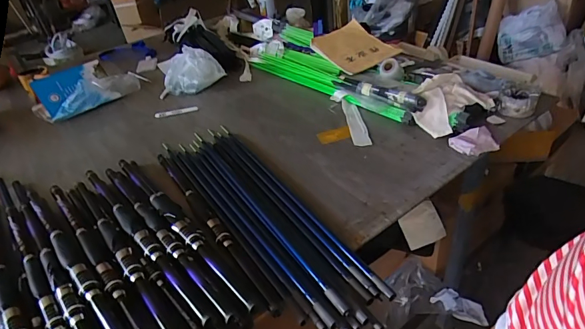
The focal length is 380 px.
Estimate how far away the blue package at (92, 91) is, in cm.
122.4
